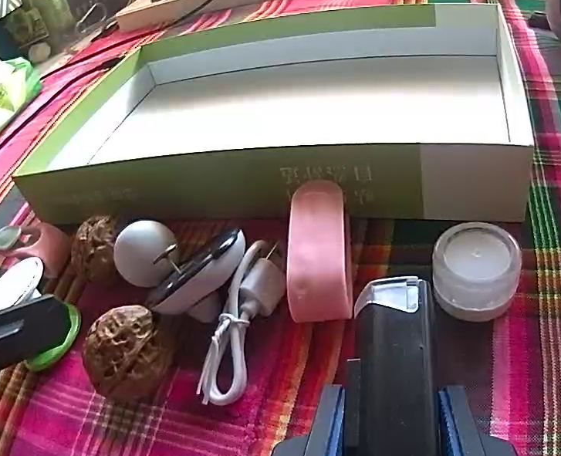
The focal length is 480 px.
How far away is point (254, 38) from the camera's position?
29.0 cm

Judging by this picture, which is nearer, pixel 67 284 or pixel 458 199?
pixel 458 199

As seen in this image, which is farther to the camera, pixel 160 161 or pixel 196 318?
pixel 160 161

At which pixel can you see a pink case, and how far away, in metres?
[320, 258], 0.140 metres

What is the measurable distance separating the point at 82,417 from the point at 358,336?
0.344 ft

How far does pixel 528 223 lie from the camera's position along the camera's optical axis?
0.511ft

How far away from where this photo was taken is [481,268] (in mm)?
128

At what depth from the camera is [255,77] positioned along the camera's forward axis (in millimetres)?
294

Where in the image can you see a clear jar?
[477, 269]

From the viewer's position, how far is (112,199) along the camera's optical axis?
0.686 feet

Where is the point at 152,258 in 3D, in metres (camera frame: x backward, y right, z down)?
(-0.172, -0.048, 0.010)

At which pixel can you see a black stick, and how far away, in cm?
(396, 389), 10.0 cm

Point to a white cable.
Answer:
(234,335)

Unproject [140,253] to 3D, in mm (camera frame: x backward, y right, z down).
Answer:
(-172, -52, 8)

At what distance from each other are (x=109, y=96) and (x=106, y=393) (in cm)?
21.3

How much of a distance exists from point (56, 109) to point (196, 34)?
0.546 ft

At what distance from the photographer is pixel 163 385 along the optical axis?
0.491 feet

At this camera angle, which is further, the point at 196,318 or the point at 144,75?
the point at 144,75

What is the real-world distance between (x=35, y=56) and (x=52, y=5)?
0.251 feet

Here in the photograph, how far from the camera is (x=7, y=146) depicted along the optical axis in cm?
36.6

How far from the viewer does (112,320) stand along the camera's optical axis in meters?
0.139
